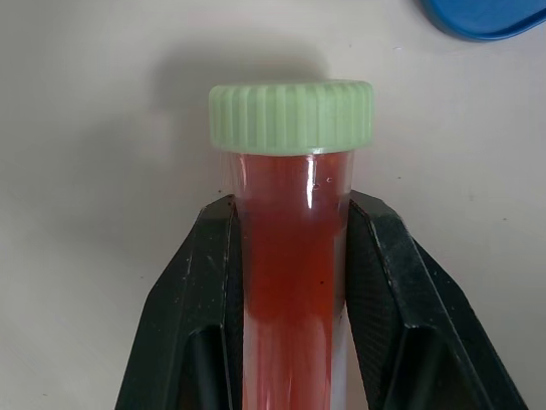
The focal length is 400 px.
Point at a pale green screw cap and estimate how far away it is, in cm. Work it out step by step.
Position in the image: (313, 118)
Endpoints: (209, 122), (372, 115)
Apparent size = √((372 − 209)² + (122 − 115)²) = 163 px
Real size ≈ 3.2 cm
Depth = focal length × real size / apparent size = 400 × 3.2 / 163 = 7.9 cm
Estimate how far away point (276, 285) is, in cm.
8.4
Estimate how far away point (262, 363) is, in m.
0.091
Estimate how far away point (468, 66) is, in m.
0.093
